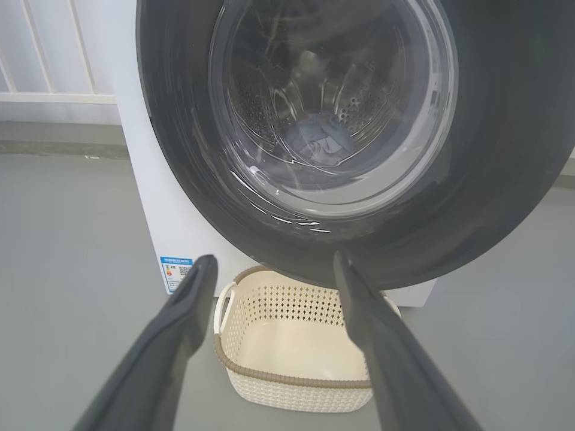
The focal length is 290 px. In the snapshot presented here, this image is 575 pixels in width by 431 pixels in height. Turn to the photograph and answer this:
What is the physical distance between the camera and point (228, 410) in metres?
0.47

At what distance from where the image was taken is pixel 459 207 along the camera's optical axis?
300 mm

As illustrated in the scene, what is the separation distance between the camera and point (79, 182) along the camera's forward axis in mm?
996

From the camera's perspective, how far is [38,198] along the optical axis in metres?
0.91

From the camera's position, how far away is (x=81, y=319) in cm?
59.0

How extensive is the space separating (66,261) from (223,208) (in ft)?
1.76

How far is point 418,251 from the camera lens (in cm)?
33.5

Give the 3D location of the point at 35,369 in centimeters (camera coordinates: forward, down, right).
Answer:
(50.0, 27.5, -44.9)

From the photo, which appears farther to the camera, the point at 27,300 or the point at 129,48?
the point at 27,300

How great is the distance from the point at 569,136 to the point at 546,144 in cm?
1.5

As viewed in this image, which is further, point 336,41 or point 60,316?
point 60,316

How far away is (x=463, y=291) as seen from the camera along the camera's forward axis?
71.6 cm

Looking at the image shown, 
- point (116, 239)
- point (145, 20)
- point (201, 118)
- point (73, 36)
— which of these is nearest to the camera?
point (145, 20)

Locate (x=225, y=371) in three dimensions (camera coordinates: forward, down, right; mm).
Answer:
(530, 282, -112)

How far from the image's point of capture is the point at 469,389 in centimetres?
51.3

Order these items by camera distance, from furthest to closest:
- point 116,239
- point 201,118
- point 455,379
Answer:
point 116,239 > point 455,379 > point 201,118

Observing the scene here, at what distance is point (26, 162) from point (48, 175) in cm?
18.1

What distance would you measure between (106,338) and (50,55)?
3.566ft

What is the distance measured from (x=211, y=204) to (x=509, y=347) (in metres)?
0.65

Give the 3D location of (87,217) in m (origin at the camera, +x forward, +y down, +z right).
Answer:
(0.847, 0.007, -0.589)

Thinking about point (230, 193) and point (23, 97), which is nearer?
point (230, 193)

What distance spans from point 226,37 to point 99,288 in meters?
0.60

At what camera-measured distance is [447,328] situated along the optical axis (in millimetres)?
621
